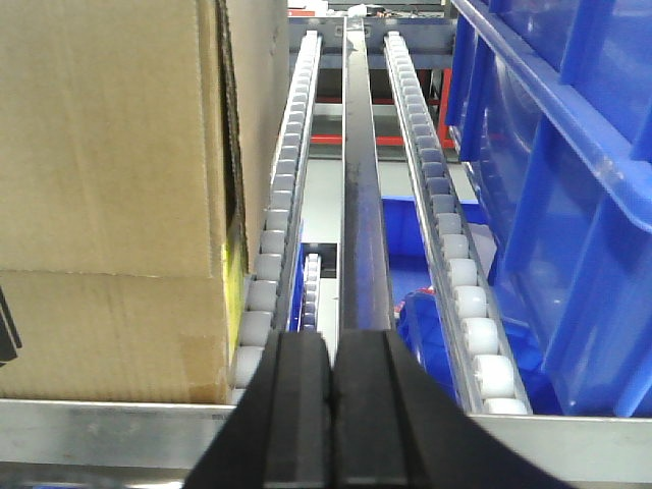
Input: If I drew a straight line from the rollers seen at <274, 245> to the point at <154, 465>, how long would it be (centimetres)? Answer in JSON.
Output: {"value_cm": 19.3}
Input: how far between the point at <168, 43> and the point at <252, 185>
Answer in centimetres. Answer in JSON.
Output: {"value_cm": 11.6}
Input: How far into the scene is the rollers seen at <274, 245>, counting from the camera (centimetres)? Answer in JSON.
Output: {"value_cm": 44.0}
Input: From the point at <594, 189>, how far is the point at <580, 246> (centimetres)? Answer in JSON.
Output: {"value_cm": 3.9}
Input: distance camera the point at <384, 295>
Answer in centimetres. Answer in JSON.
Output: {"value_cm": 37.7}
Input: Which one is less deep in the scene, the point at <79, 196> or the point at <580, 246>? Answer in JSON.
Output: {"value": "point at <79, 196>"}
Input: The point at <252, 185> — depth (centimetres)? Answer in JSON.
Output: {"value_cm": 29.4}
